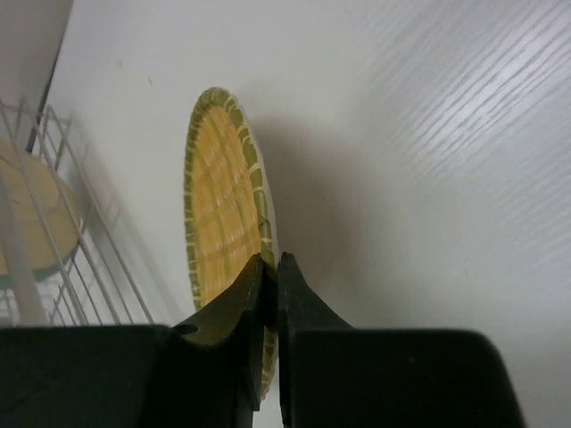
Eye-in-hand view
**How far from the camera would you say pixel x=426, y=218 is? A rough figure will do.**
About 17 cm.

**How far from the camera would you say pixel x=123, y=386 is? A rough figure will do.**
About 3 cm.

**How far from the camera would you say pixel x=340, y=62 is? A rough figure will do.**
About 19 cm.

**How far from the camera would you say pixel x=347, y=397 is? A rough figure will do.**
About 3 cm.

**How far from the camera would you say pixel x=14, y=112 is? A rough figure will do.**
About 54 cm.

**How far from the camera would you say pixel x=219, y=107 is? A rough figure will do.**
About 19 cm.

